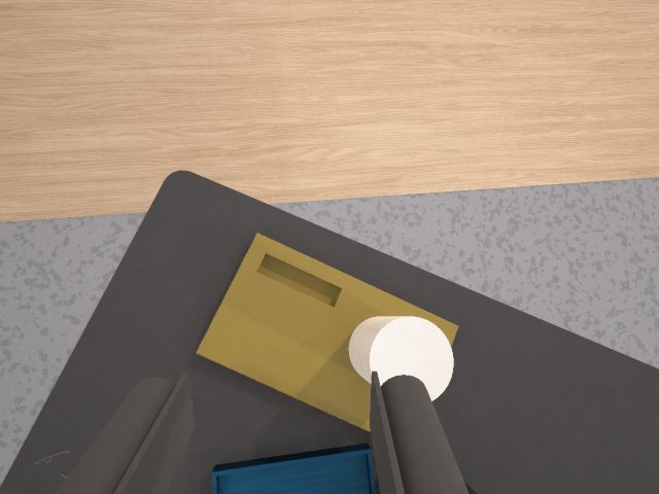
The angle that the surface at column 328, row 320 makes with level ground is 0°.
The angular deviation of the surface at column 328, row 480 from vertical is 90°.
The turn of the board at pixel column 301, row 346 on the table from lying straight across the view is 24°.
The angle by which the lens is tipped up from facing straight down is 12°.
